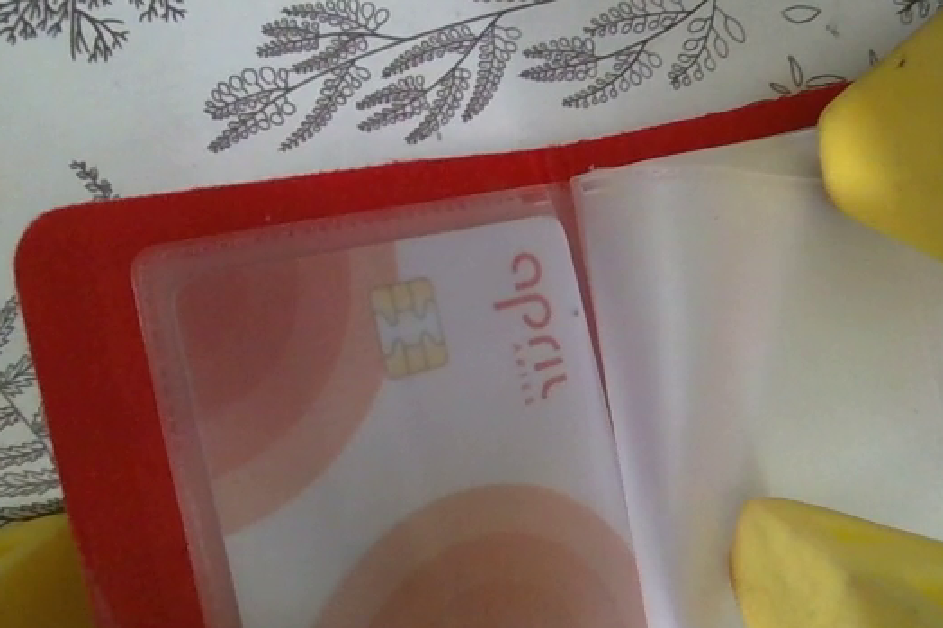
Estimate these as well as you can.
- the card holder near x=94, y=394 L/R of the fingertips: Left.
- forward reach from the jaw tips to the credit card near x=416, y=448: 0.2 inches.
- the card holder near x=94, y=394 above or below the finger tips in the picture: Above.
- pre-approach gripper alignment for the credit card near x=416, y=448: Left 0.0 inches / up 0.4 inches.
